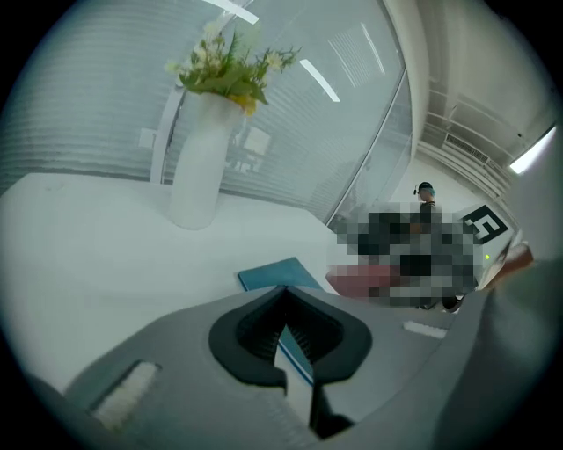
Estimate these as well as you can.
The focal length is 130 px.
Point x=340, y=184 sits 864 mm from the camera.
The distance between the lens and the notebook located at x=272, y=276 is 243 mm.
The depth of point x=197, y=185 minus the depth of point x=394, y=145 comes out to -841 mm.
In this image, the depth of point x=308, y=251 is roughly 396 mm.
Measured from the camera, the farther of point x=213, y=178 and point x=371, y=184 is point x=371, y=184.
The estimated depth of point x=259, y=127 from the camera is 386 mm.
